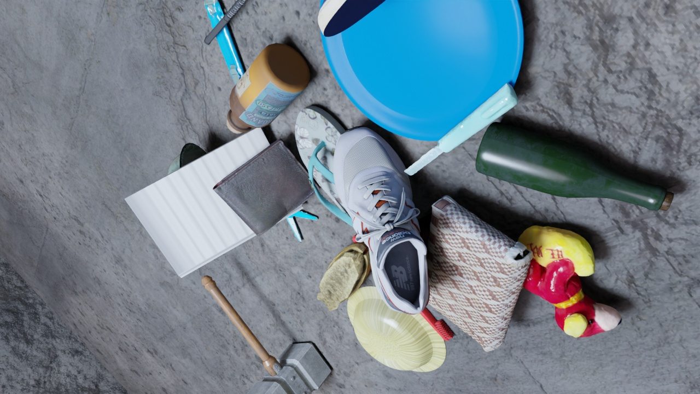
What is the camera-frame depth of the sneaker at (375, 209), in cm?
58.3
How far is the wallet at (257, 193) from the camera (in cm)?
72.1
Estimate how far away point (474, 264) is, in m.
0.585
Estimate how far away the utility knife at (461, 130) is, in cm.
52.7
